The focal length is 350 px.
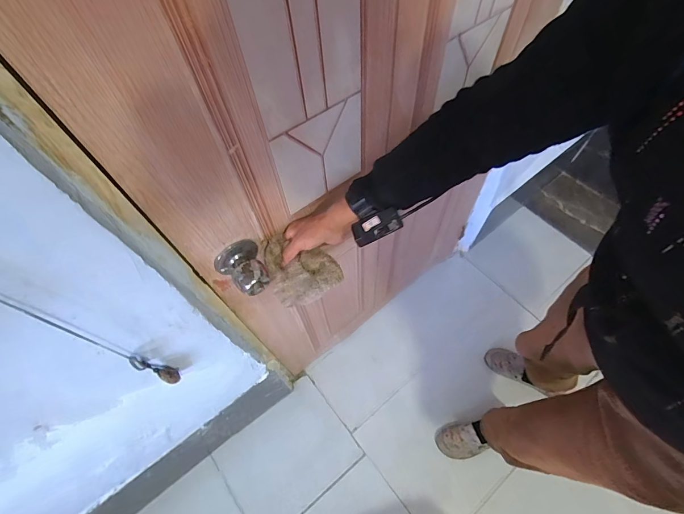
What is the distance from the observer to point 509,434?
0.756m

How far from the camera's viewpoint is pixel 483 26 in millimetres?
559

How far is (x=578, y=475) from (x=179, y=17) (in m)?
0.843

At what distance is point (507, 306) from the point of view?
1374 millimetres

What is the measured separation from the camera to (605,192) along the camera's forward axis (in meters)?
1.466

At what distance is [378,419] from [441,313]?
1.515 feet

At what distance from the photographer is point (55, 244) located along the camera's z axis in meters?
0.346

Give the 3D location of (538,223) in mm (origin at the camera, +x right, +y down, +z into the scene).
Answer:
(824, -139, 1477)

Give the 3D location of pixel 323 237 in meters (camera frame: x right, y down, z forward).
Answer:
(-0.029, -0.030, 0.549)

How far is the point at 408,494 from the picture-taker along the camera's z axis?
3.526 feet

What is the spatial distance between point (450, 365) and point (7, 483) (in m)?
1.173

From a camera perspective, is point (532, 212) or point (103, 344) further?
point (532, 212)

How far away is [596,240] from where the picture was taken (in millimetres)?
1448

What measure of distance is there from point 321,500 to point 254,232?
3.108 ft

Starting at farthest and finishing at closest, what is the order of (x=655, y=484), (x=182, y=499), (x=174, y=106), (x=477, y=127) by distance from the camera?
(x=182, y=499)
(x=655, y=484)
(x=477, y=127)
(x=174, y=106)

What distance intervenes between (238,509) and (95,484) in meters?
0.483

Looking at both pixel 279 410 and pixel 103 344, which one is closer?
pixel 103 344

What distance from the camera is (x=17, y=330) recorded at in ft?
1.420

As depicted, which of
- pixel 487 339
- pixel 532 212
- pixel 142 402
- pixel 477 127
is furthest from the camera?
pixel 532 212

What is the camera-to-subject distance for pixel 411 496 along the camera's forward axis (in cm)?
107.1

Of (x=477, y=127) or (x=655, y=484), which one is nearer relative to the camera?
(x=477, y=127)

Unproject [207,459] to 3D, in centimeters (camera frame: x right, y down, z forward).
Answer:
(-44.1, 66.2, 115.3)

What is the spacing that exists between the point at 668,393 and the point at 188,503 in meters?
1.283
